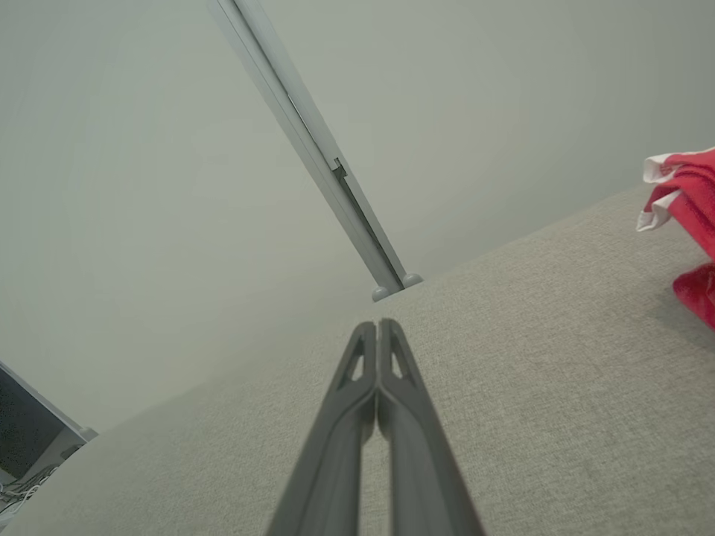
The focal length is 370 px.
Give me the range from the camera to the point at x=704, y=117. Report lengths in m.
0.573m

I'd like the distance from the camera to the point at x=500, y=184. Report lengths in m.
0.657m

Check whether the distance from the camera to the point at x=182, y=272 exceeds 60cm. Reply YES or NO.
YES

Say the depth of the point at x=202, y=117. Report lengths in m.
0.662m

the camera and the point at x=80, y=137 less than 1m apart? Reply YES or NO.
YES

